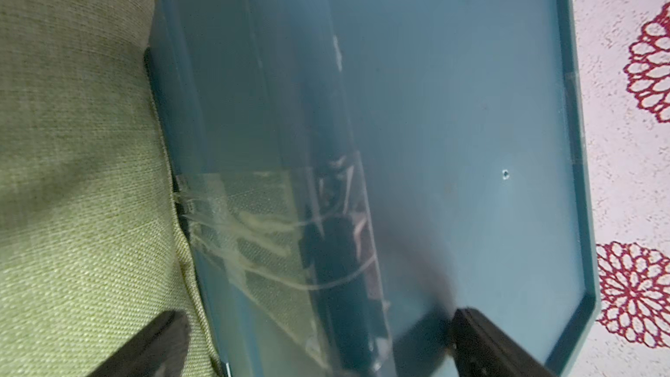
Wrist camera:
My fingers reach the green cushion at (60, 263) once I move 10.7 cm left, 0.0 cm up and 2.5 cm forward.
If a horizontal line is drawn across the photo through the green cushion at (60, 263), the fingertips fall below it.
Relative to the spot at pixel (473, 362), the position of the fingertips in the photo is higher.
